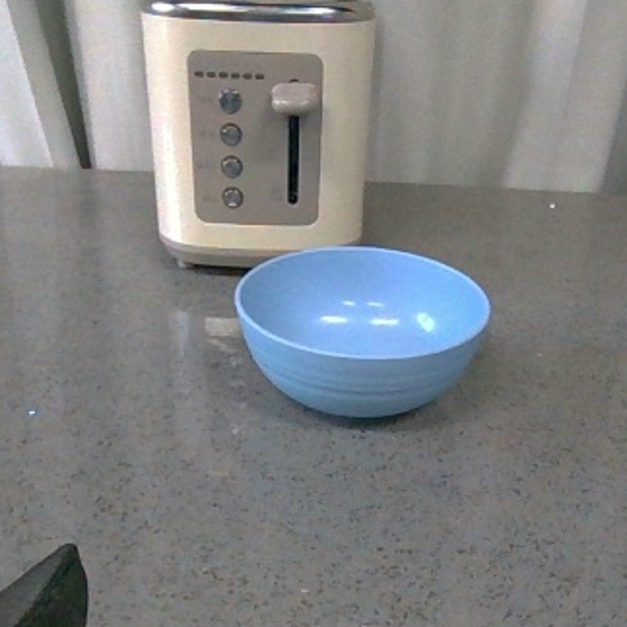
The cream toaster is at a depth of 496 mm.
With the gripper as reference, the cream toaster sits to the left.
Ignoring sideways offset, the blue bowl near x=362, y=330 is ahead of the fingertips along the approach axis by 360 mm.
